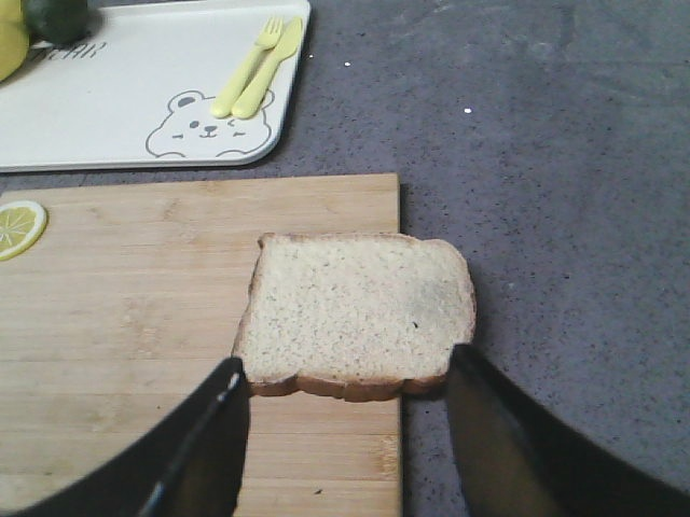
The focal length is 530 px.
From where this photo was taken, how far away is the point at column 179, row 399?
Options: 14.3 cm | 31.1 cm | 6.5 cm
31.1 cm
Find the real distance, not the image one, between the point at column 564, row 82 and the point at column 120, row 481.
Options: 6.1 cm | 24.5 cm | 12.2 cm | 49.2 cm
49.2 cm
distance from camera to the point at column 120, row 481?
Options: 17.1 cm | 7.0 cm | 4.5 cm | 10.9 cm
7.0 cm
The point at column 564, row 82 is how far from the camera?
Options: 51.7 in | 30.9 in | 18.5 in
18.5 in
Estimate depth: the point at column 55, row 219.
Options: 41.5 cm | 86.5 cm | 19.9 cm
41.5 cm
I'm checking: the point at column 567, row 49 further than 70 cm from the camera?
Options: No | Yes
No
